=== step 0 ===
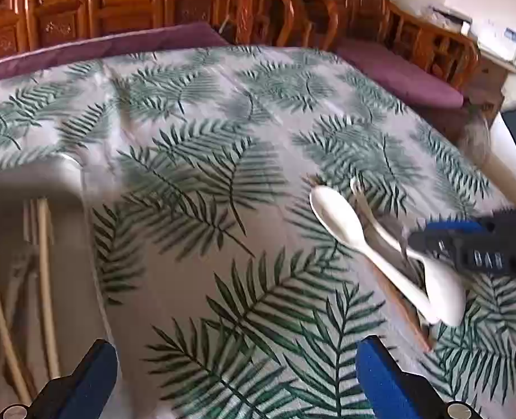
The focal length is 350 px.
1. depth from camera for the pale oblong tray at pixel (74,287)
22.0 cm
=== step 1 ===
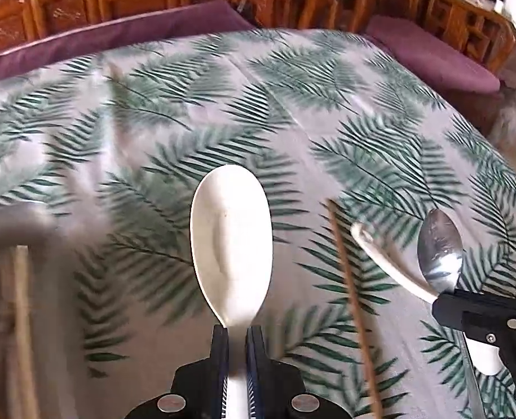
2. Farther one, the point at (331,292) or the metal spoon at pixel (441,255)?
The point at (331,292)
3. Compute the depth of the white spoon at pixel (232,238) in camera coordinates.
14.7 cm
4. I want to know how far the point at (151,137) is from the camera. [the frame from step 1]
34.0 cm
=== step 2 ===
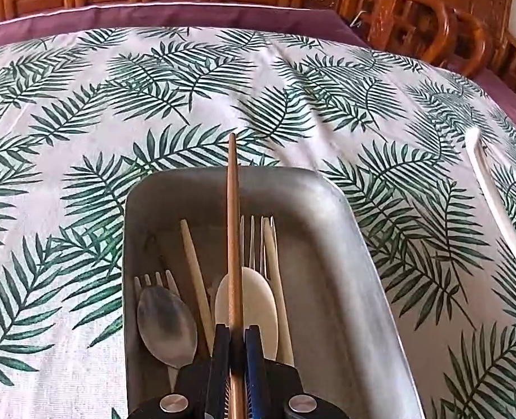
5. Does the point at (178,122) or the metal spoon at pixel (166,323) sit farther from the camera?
The point at (178,122)
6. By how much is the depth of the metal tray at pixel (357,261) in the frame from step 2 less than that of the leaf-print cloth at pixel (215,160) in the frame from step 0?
17.6 cm
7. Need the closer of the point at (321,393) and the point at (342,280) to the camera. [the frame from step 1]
The point at (321,393)
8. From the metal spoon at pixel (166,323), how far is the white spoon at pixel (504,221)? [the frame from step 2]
16.5 cm
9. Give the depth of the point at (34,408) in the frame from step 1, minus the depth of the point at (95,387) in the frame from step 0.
6.6 cm
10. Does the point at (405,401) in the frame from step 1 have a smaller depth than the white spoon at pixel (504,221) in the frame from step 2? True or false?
False
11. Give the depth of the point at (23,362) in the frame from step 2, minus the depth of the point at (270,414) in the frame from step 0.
-3.6 cm
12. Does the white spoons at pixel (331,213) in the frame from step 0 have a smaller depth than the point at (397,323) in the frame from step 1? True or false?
False
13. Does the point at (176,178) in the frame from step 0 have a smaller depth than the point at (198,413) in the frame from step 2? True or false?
False
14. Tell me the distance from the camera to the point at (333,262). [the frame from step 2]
21.1 cm
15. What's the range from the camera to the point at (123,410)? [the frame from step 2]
14.5 cm
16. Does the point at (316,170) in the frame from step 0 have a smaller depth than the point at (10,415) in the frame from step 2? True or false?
False
